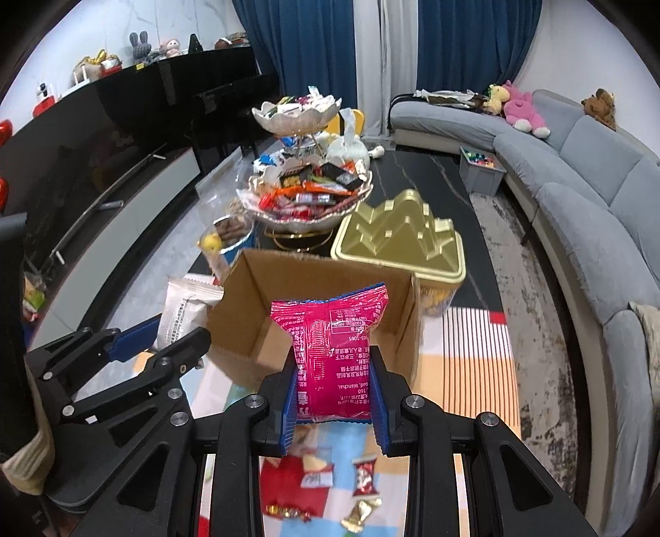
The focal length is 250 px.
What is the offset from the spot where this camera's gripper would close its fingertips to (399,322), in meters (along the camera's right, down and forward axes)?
(0.095, 0.020, 0.235)

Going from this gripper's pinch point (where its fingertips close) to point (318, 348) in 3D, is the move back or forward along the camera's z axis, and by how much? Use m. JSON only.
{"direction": "back", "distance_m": 0.024}

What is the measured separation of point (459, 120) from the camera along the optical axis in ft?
4.30

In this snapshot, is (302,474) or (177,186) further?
(177,186)

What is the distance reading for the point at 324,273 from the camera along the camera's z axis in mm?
324

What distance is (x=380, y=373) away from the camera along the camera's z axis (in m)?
0.10

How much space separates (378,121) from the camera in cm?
202.6

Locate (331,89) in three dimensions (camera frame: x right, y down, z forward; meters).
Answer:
(-0.023, -1.792, 1.844)

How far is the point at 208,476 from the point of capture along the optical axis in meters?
0.24

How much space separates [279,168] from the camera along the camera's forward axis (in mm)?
587

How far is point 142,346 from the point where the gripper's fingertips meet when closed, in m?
0.13

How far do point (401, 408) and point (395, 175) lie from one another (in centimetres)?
78.7

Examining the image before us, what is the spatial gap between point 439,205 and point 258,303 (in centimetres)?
53.3

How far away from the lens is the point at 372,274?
30.5cm

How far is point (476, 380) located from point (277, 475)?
329 mm

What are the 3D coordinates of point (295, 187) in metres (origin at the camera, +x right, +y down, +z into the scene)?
(-0.076, -0.190, 0.471)

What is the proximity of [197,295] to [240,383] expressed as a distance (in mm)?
221

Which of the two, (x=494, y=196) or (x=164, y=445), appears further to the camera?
(x=494, y=196)

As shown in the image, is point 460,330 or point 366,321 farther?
point 460,330

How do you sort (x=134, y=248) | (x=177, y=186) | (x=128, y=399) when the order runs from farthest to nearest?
(x=177, y=186) → (x=134, y=248) → (x=128, y=399)

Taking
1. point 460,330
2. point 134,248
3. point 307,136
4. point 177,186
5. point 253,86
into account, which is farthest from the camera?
point 253,86

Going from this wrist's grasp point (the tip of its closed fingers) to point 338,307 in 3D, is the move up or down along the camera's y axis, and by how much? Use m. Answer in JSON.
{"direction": "up", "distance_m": 0.026}

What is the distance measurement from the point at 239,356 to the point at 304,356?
0.493 ft

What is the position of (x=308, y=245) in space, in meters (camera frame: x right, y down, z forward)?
(-0.054, -0.086, 0.546)

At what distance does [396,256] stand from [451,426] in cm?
30.1

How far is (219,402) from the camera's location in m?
0.34

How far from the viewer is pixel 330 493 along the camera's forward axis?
0.830 ft
